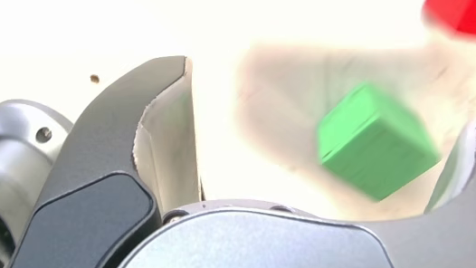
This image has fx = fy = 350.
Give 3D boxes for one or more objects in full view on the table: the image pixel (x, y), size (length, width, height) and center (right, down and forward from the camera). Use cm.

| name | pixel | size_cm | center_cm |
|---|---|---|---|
| green cube | [372, 141] | [4.1, 4.1, 4.1] | [7.3, 0.0, 20.6] |

